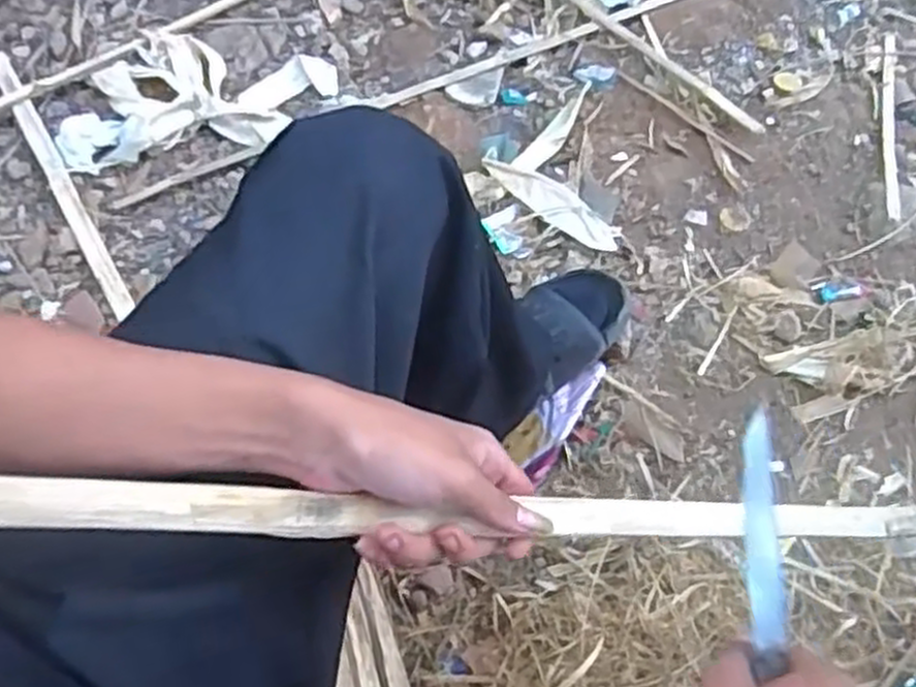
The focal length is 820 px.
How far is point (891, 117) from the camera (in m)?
1.066
